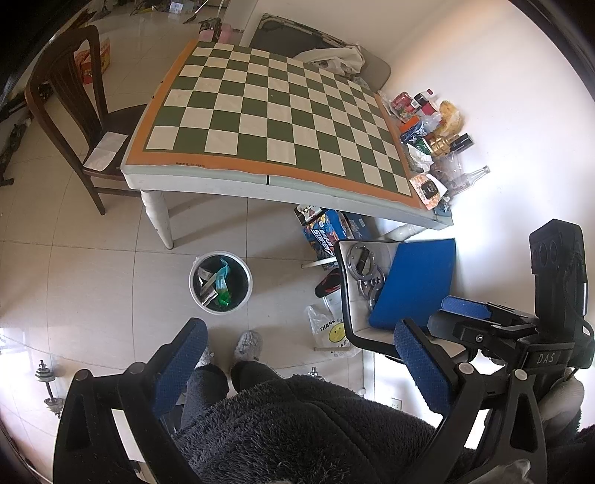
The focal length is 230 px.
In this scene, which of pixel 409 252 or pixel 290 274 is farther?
pixel 290 274

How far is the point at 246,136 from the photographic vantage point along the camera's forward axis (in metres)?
0.46

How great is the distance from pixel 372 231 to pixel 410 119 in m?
0.66

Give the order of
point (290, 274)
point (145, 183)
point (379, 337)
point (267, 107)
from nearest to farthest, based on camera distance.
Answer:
point (145, 183), point (267, 107), point (379, 337), point (290, 274)

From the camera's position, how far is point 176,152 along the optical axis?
372mm

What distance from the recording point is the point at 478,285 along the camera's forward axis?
74.3cm

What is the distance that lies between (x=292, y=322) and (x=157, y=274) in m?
0.73

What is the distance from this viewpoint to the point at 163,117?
364 mm

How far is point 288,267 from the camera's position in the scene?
1.25m

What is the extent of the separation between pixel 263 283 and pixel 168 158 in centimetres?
86.5

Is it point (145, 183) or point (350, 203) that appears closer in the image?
point (145, 183)

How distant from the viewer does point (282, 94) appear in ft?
1.79

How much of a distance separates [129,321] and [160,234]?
18.48 inches

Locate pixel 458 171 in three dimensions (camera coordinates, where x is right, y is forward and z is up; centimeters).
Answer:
(68.7, 80.1, 37.0)

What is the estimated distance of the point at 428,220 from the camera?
0.78 m

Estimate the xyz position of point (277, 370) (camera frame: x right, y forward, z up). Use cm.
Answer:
(-14.1, 107.3, -60.4)

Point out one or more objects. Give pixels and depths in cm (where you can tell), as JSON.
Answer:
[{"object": "plain white wall", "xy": [502, 93]}, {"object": "dark wooden chair", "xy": [74, 112]}, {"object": "green-and-cream checkered cloth", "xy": [275, 108], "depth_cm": 51.8}, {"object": "white-legged table", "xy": [208, 182], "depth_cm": 44.5}]

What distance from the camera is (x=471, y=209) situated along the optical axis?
0.78m
